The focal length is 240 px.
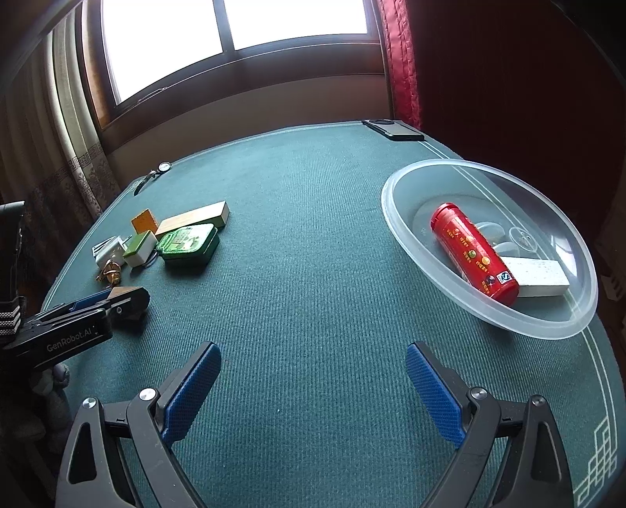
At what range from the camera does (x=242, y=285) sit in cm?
18.3

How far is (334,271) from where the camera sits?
18.0 centimetres

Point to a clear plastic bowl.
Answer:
[417, 224]

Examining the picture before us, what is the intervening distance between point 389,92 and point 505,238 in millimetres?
570

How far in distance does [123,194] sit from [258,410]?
2.182 feet

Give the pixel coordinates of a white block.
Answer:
(536, 276)

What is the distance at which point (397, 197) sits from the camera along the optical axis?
0.197 meters

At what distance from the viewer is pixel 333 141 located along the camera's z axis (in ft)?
1.276

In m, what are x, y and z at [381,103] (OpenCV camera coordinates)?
(0.202, -0.524, 0.578)

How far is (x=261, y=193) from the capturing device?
10.89 inches

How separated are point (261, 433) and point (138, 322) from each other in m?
0.147

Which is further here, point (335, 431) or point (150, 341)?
point (150, 341)

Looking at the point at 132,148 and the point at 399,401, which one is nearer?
the point at 399,401

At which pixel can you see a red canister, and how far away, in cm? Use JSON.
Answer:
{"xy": [473, 252], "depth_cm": 13.5}

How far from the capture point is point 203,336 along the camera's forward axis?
15.6 centimetres

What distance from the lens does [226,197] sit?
285 millimetres

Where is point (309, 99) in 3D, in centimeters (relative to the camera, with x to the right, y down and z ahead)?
(-1.7, -51.9, 57.4)

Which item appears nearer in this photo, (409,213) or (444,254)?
(444,254)

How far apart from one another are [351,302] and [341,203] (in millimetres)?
121

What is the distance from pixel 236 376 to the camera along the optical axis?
0.441ft
